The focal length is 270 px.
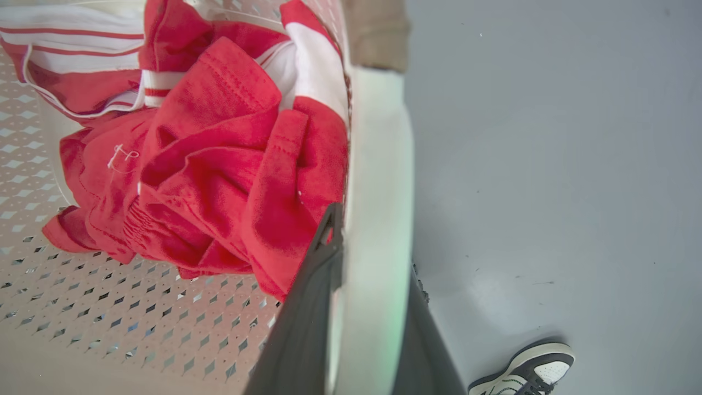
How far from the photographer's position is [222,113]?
0.473ft

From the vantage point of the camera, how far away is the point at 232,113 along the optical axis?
145 millimetres

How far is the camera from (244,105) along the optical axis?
5.69 inches
